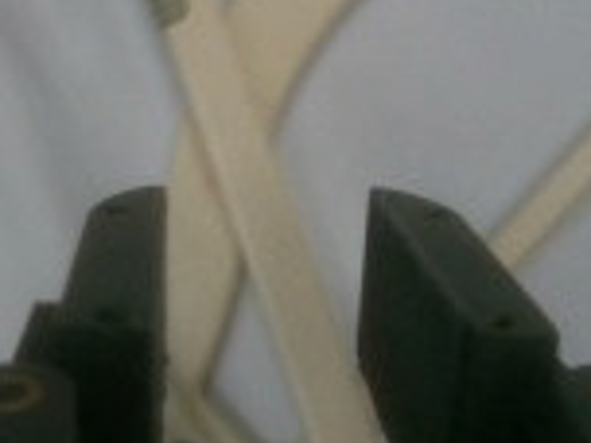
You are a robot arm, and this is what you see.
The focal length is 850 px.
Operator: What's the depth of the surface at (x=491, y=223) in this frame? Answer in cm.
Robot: 15.1 cm.
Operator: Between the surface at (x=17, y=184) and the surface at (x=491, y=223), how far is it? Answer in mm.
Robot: 88 mm.
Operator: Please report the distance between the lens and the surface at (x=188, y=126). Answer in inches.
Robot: 6.1 in.
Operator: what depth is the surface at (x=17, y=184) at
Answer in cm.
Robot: 16.0 cm.
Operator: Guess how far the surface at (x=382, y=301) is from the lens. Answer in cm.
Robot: 9.2 cm.
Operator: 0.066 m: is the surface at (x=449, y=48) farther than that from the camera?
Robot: Yes.
